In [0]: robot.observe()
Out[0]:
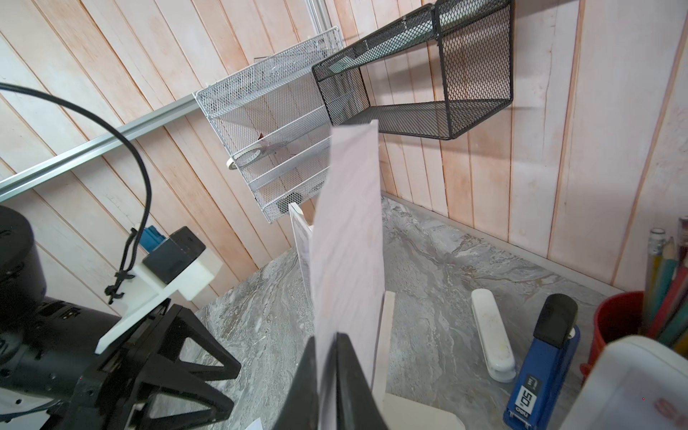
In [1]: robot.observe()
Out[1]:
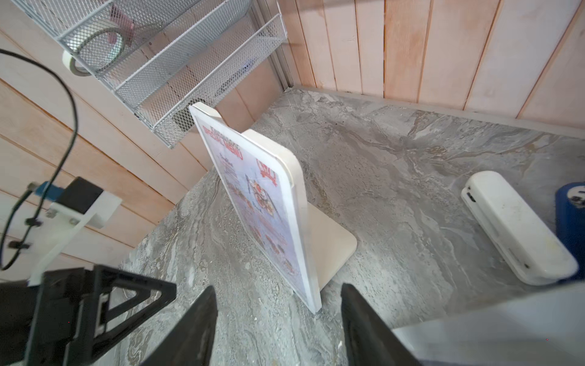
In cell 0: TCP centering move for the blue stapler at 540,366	Right by 22.8 centimeters, down by 17.0 centimeters.
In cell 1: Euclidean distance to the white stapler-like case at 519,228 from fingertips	24.4 centimeters.
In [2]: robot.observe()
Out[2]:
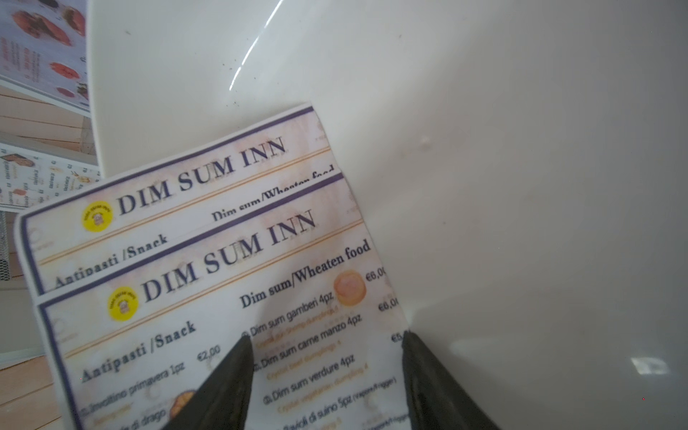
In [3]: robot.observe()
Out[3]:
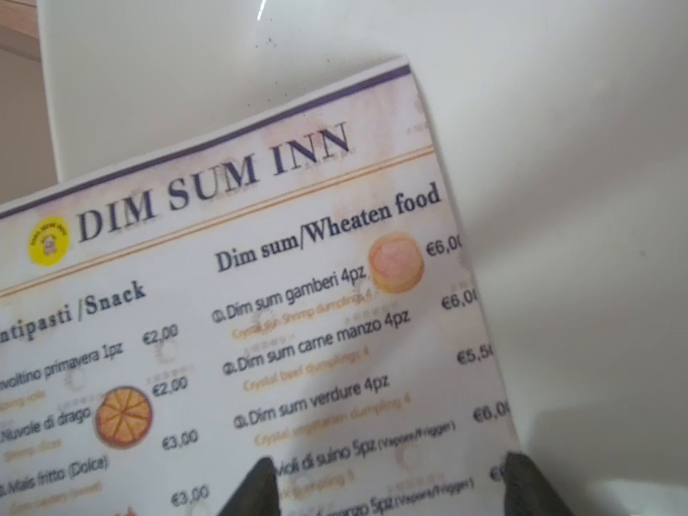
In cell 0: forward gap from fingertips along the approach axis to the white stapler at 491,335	15.0 centimeters.
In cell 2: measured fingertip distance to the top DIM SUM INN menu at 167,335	6.7 centimeters.
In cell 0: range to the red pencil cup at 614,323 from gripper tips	30.9 centimeters.
